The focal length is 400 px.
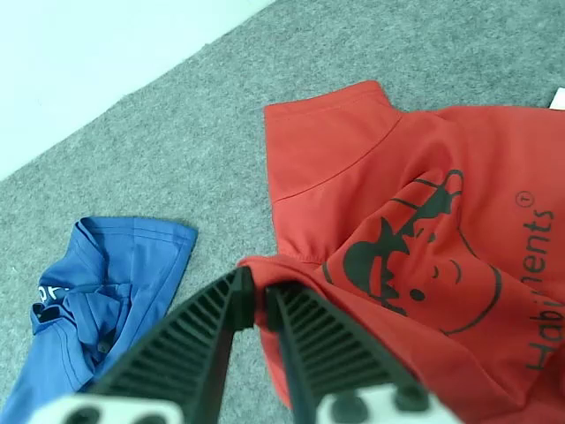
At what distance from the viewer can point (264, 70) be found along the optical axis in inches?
15.38

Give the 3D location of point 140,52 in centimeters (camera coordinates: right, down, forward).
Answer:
(-14.1, -16.2, 40.3)

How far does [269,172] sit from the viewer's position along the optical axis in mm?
347

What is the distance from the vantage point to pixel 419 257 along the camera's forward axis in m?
0.275

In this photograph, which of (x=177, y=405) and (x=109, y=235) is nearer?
(x=177, y=405)

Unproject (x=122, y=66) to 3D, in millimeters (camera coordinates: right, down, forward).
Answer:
(-161, -149, 408)

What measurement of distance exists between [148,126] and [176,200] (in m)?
0.094

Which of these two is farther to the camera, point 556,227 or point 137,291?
point 137,291

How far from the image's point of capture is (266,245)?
0.337 metres

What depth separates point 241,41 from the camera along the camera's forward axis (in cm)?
41.0

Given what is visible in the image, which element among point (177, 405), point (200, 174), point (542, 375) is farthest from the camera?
point (200, 174)

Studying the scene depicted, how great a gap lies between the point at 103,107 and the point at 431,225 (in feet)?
1.182

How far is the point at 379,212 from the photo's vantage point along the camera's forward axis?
291mm

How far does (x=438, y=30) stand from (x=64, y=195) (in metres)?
0.397

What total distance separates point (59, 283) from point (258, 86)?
10.32 inches

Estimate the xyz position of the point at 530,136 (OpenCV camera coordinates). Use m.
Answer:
(0.179, -0.055, 0.288)

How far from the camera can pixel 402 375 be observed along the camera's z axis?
8.2 centimetres

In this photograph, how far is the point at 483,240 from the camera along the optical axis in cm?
27.5

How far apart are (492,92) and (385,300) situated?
0.188m

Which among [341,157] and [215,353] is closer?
[215,353]

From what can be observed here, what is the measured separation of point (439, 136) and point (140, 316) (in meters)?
0.274

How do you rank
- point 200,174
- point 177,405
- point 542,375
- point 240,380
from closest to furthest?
1. point 177,405
2. point 542,375
3. point 240,380
4. point 200,174

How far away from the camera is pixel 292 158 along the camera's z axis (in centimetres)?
34.4
